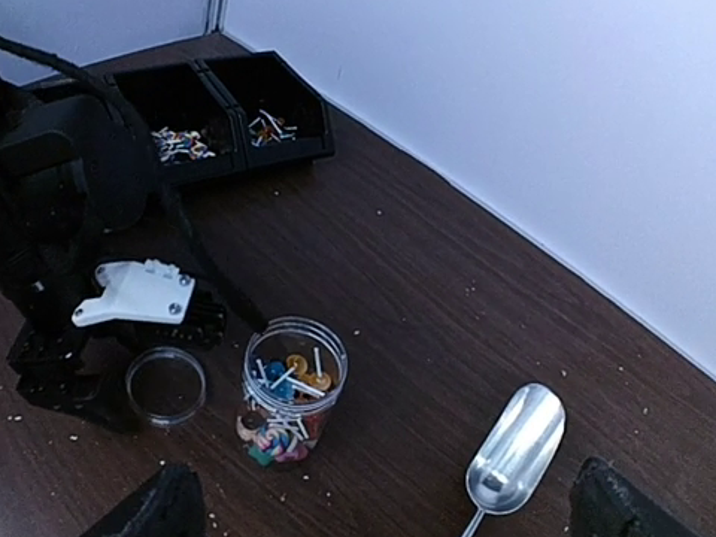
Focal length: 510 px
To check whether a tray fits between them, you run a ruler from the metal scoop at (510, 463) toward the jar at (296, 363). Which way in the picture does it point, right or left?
left
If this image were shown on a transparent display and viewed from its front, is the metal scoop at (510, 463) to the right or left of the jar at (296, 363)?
right
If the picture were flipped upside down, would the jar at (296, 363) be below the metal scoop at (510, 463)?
yes
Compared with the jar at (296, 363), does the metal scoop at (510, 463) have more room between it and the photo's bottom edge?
no
